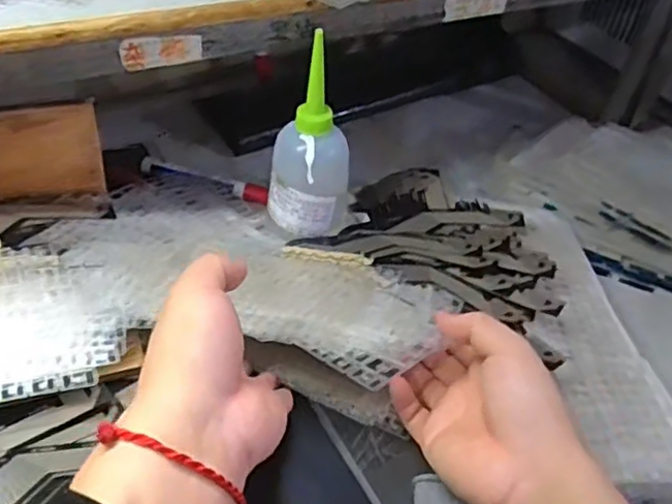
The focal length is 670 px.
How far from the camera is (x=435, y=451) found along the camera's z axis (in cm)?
39.4

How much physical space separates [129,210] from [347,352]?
0.224 meters

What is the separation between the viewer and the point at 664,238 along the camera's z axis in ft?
1.890

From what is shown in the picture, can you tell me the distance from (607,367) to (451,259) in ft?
0.421

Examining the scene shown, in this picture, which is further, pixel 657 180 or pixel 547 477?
pixel 657 180

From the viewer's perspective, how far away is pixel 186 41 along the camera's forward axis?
429 millimetres

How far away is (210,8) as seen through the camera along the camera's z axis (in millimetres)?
424

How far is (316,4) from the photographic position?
44.8 centimetres

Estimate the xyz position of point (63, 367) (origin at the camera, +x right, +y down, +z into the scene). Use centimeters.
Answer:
(-16.2, 6.8, 39.8)

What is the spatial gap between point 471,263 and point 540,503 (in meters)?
0.200

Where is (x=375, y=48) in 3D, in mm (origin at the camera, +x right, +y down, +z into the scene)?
(53, -277, 914)

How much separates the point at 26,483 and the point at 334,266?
9.41 inches

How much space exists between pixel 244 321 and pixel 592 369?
9.25 inches

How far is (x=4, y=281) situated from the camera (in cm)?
41.9

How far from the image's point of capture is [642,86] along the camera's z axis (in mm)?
719

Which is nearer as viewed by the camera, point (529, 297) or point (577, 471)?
point (577, 471)

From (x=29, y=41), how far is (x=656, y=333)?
0.493 metres

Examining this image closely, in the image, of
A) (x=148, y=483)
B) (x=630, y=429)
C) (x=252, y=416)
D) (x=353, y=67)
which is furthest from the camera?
(x=353, y=67)

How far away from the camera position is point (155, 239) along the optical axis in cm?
50.0

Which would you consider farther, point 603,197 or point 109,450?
point 603,197

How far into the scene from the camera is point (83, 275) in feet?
1.449

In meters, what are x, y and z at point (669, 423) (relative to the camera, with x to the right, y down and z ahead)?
(0.208, 0.108, 0.429)

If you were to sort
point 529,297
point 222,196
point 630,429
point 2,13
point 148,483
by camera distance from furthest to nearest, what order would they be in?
point 222,196
point 529,297
point 630,429
point 2,13
point 148,483
